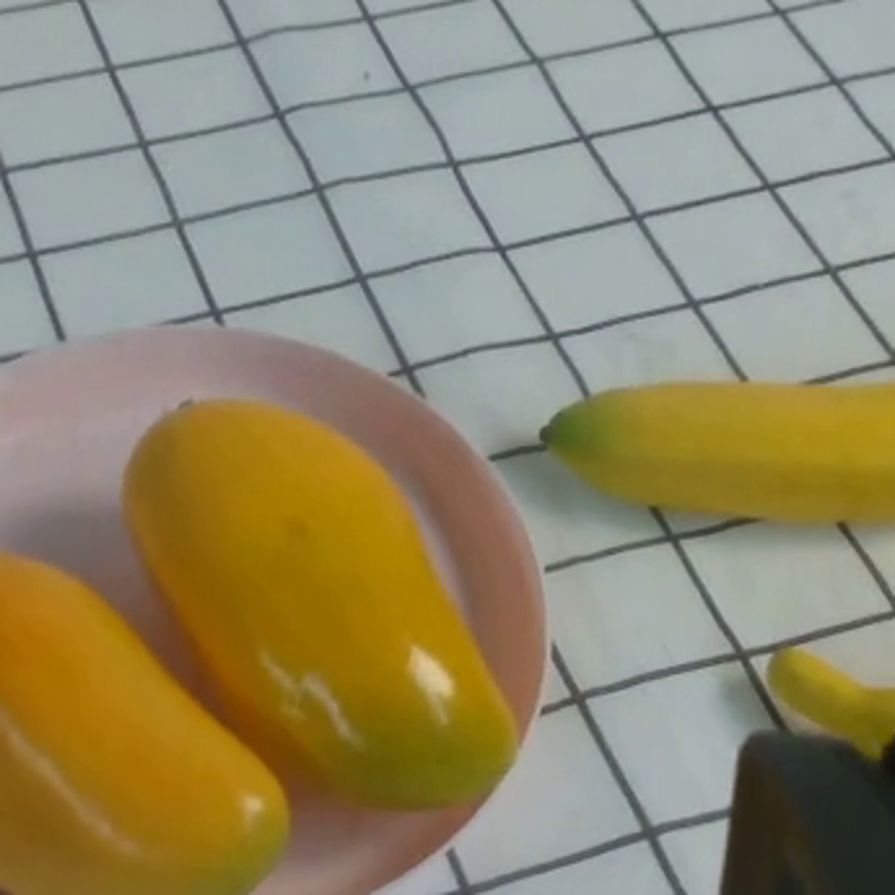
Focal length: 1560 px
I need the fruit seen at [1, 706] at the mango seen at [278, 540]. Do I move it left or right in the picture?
Right.
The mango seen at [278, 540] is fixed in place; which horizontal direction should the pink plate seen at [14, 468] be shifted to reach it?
Right.
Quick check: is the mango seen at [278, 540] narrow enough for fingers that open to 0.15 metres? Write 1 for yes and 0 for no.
1
